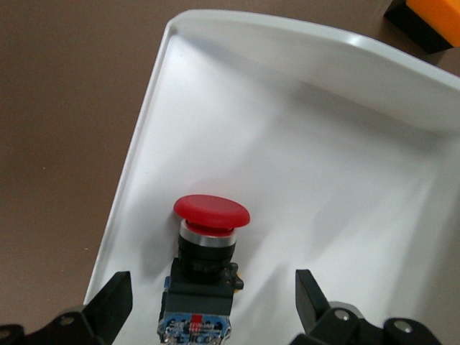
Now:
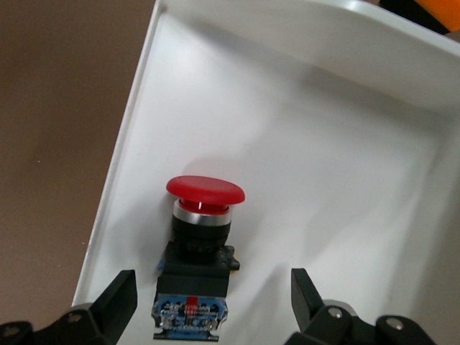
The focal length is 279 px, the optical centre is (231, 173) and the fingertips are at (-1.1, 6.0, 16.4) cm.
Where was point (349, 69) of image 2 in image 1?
[347, 90]
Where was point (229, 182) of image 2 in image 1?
[234, 201]
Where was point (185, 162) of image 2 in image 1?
[192, 181]
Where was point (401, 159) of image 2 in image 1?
[401, 170]
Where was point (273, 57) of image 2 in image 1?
[273, 76]
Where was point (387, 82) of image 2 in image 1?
[385, 104]
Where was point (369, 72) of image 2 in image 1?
[368, 94]
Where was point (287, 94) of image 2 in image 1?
[283, 110]
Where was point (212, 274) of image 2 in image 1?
[216, 294]
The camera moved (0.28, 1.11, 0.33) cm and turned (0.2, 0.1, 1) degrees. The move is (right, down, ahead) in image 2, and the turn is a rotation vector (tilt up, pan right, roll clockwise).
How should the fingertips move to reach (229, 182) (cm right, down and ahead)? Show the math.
In image 1: (234, 201)
Lens distortion: small
Without the rotation = (234, 201) rotated by (-0.2, -0.1, -1) degrees = (234, 202)
Disparity in y = 202 − 182 = 20 px
Pixels from centre = 202 − 173 = 29 px
Depth = (focal length × move down − pixels from centre × move ahead) / disparity = (279 × 1.11 − 29 × 0.33) / 20 = (309.69 − 9.57) / 20 = 300.12 / 20 = 15.0 cm
Right of the camera = (x − centre x) × depth / focal length = (229 − 231) × 15.0 / 279 = -0.1 cm
Down from the camera = (y − centre y) × depth / focal length = (182 − 173) × 15.0 / 279 = 0.5 cm
Offset = (right, down, depth) − fingertips = (-0.1, 0.5, 15.0) − (-1.1, 6.0, 16.4) = (1.0, -5.5, -1.4) cm
Between the fingers? no
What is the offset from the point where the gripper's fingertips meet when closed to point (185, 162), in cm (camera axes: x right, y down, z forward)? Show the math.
In image 1: (192, 181)
Lens distortion: small
Without the rotation = (192, 181) rotated by (-0.2, -0.1, -1) degrees = (192, 183)
Disparity in y = 183 − 162 = 21 px
Pixels from centre = 183 − 173 = 10 px
Depth = (focal length × move down − pixels from centre × move ahead) / disparity = (279 × 1.11 − 10 × 0.33) / 21 = (309.69 − 3.3) / 21 = 306.39 / 21 = 14.6 cm
Right of the camera = (x − centre x) × depth / focal length = (185 − 231) × 14.6 / 279 = -2.4 cm
Down from the camera = (y − centre y) × depth / focal length = (162 − 173) × 14.6 / 279 = -0.6 cm
Offset = (right, down, depth) − fingertips = (-2.4, -0.6, 14.6) − (-1.1, 6.0, 16.4) = (-1.3, -6.6, -1.8) cm
Between the fingers? no
